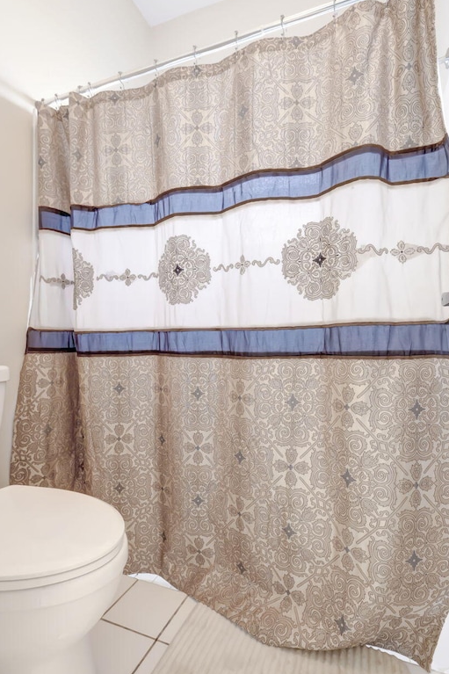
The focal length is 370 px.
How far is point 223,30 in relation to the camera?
1882 millimetres

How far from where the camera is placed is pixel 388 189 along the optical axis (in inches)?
40.0

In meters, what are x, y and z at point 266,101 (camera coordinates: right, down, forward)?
(0.13, -0.72, 1.15)

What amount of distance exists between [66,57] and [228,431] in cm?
161

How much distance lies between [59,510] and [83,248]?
91 cm

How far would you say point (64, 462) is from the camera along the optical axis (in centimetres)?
144

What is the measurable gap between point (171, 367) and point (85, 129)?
0.94 meters

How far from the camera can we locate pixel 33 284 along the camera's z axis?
4.65 feet

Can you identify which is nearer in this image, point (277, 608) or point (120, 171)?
point (277, 608)

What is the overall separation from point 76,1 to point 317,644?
2.47 meters

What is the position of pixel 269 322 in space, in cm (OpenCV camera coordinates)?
(14, -5, 115)

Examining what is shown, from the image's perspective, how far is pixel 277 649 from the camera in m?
1.05

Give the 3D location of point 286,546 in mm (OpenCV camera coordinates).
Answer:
(187, 636, 1135)

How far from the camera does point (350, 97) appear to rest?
3.44 feet

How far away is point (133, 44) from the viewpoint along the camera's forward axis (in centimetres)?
190

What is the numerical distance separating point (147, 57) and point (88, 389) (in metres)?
1.82

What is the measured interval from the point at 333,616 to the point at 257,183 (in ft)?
4.21

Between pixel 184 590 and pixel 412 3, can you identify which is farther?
pixel 184 590

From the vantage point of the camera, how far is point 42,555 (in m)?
0.68

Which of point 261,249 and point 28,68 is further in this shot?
point 28,68

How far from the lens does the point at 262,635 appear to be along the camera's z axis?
1073mm
